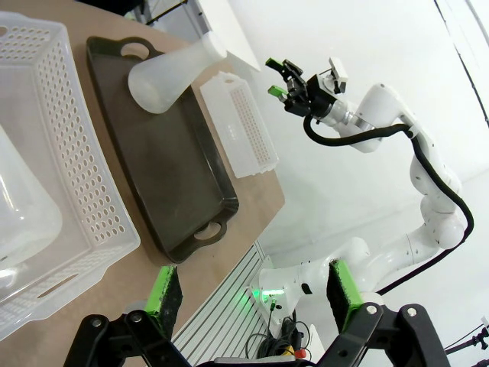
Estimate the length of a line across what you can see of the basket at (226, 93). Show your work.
Physical size ~ 27.9 cm
Opposite edges: (218, 73), (259, 172)
Size in the image = sqrt((259 - 218)**2 + (172 - 73)**2) = 107 px
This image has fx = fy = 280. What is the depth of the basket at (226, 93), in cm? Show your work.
Distance = focal length * physical size / size in the image = 280 * 27.9 / 107 = 73.0 cm
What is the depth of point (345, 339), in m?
0.077
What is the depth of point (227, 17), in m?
1.272
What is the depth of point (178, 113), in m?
0.567
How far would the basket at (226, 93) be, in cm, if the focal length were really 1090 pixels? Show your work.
Distance = focal length * physical size / size in the image = 1090 * 27.9 / 107 = 284.2 cm
